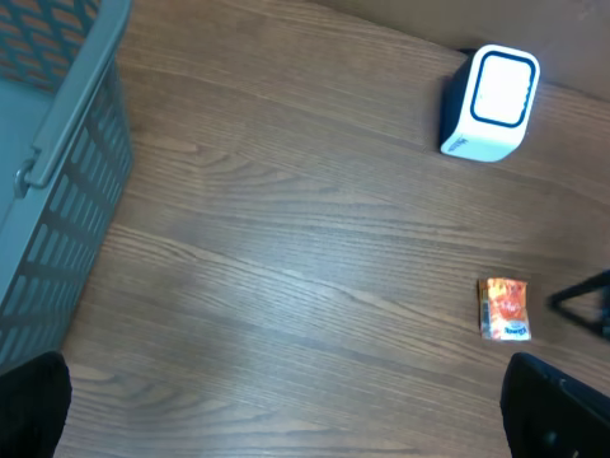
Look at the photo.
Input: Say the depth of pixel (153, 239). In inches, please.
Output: 19.0 in, roughly.
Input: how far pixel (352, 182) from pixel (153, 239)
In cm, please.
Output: ~26.2 cm
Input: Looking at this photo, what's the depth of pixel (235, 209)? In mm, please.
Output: 508 mm.
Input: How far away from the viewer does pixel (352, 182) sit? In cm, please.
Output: 54.6 cm.
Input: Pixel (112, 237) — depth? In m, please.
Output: Looks like 0.473 m.
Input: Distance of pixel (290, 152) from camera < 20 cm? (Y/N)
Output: N.
